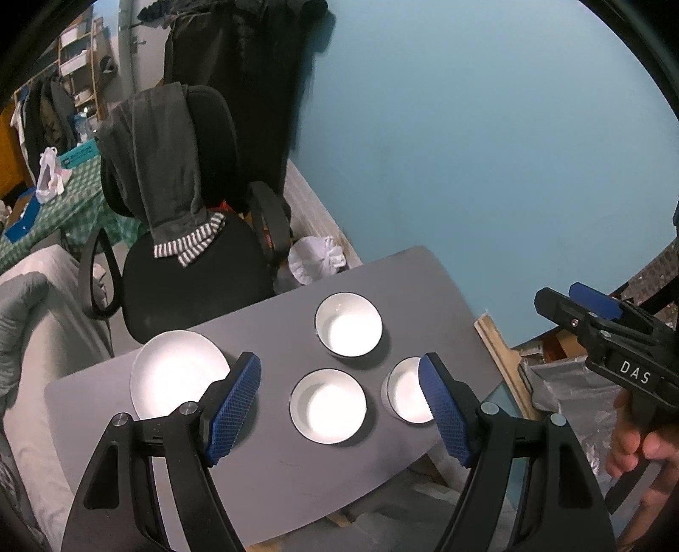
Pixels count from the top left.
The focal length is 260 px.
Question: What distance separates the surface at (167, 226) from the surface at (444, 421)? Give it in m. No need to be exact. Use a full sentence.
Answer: The distance separating the surface at (167, 226) and the surface at (444, 421) is roughly 0.82 meters.

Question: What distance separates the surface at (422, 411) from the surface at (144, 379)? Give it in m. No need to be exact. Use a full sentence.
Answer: The distance separating the surface at (422, 411) and the surface at (144, 379) is roughly 0.44 meters.

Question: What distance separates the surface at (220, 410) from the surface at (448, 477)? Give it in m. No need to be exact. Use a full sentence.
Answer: The distance separating the surface at (220, 410) and the surface at (448, 477) is roughly 1.15 meters.

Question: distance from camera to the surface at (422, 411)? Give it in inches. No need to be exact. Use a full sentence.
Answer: Measured from the camera, the surface at (422, 411) is 15 inches away.

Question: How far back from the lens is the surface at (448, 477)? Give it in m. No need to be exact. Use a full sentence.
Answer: In camera coordinates, the surface at (448, 477) has a depth of 0.79 meters.

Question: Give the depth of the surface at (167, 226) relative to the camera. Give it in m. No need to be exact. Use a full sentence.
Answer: The surface at (167, 226) sits 0.64 meters from the camera.

